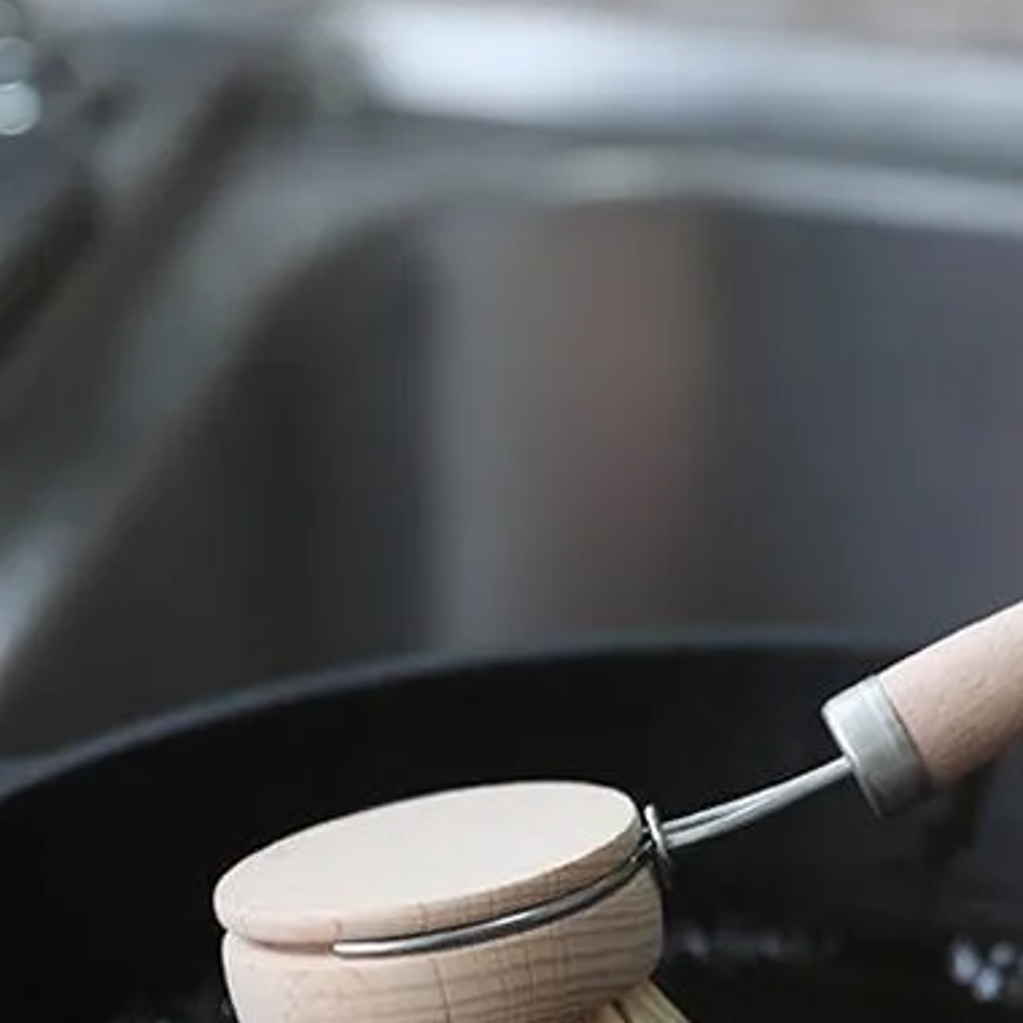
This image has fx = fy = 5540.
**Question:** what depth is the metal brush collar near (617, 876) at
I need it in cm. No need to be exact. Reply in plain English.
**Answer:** Roughly 59 centimetres.

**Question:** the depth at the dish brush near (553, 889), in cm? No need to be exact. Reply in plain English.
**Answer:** It's about 58 centimetres away.

